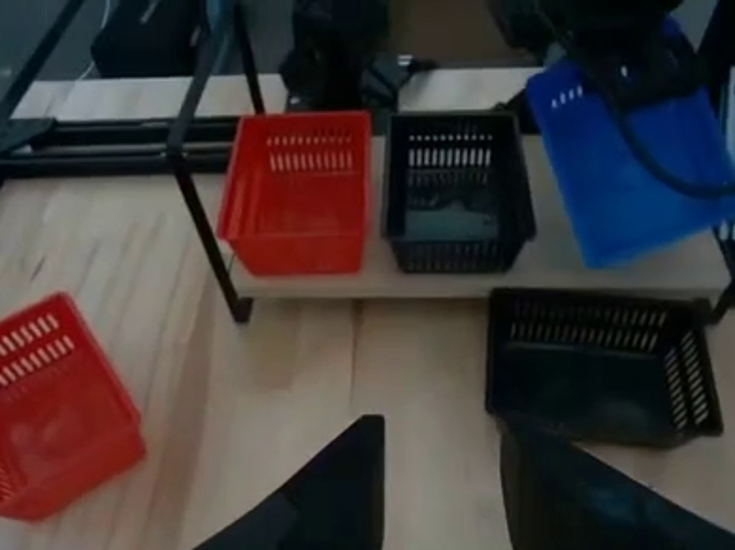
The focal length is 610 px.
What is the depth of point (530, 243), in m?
0.517
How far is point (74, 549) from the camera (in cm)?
41.7
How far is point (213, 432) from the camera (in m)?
0.468
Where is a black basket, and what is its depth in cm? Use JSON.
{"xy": [600, 358], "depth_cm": 49.3}
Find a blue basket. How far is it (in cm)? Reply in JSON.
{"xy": [632, 215], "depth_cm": 44.4}
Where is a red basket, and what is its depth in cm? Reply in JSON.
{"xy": [38, 419], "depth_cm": 47.8}
